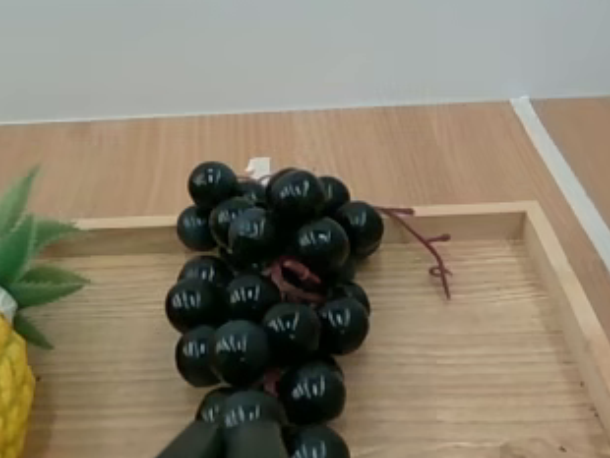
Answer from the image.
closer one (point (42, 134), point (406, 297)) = point (406, 297)
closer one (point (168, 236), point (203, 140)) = point (168, 236)
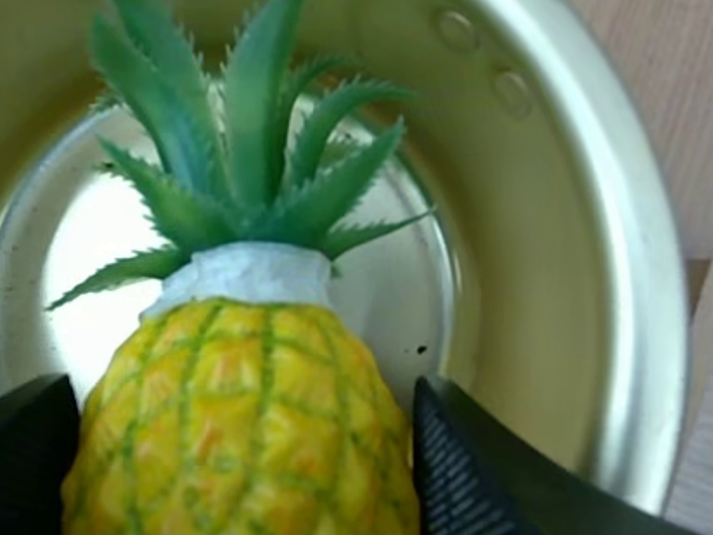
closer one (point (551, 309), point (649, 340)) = point (649, 340)
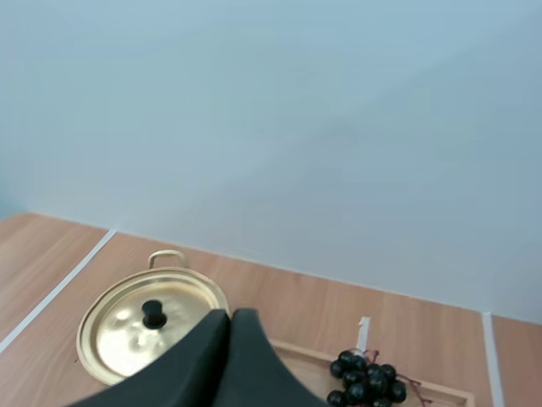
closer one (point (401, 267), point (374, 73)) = point (374, 73)
